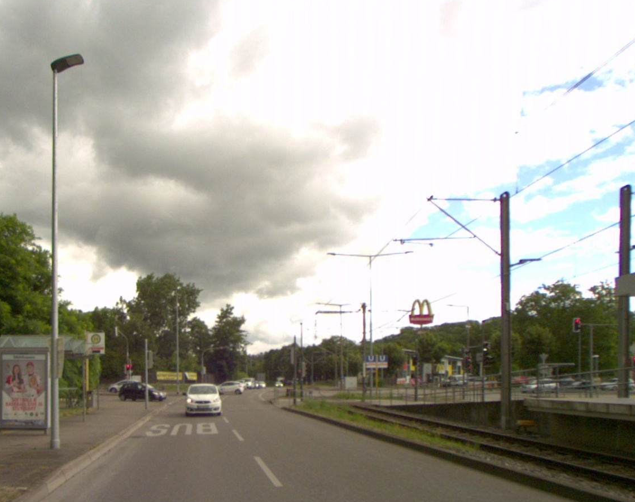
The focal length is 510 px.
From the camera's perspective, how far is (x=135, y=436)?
14.4 m

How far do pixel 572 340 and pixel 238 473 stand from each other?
86.8 m

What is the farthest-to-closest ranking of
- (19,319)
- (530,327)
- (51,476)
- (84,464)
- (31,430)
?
(530,327) > (19,319) > (31,430) > (84,464) > (51,476)

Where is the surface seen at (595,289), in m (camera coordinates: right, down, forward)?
(39.87, 7.19, 89.94)

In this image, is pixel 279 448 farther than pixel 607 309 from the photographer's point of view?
No

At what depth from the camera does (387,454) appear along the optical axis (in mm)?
10946

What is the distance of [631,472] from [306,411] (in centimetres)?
1426

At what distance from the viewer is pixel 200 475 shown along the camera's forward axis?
27.2ft

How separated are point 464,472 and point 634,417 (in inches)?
175

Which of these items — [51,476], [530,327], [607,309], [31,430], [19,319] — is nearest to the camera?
[51,476]

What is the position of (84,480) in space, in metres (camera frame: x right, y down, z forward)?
(-3.94, 3.77, 7.54)

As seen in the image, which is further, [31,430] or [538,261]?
[538,261]

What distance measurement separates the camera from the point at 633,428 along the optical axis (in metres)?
12.1

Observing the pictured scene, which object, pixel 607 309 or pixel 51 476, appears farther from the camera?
pixel 607 309

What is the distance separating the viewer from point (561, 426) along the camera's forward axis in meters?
14.3

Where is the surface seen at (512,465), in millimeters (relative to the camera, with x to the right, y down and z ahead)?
(3807, 4309, 10753)

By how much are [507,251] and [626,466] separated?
8.74 m

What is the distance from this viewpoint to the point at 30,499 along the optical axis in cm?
559

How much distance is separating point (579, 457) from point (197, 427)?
1099 centimetres

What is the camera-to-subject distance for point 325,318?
45.0 meters

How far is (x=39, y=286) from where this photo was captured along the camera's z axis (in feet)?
74.9

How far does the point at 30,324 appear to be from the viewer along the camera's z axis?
18490 mm

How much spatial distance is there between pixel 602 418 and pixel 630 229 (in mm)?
8309
